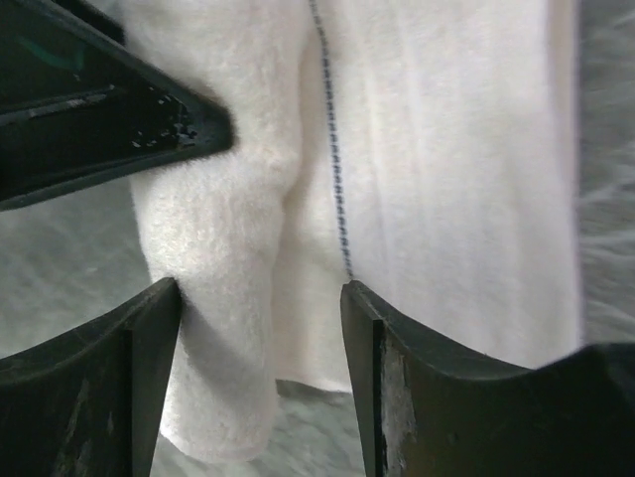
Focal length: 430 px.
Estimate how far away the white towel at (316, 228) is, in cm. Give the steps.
Physical size ≈ 14.0 cm
Opposite edges: (140, 231), (574, 224)
Size in the image = √((574 − 140)² + (231 − 224)²) = 434 px
Distance = focal length × physical size / size in the image = 430 × 14.0 / 434 = 13.9 cm
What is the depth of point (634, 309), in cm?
13.0
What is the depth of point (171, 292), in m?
0.134
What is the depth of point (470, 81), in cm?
13.3
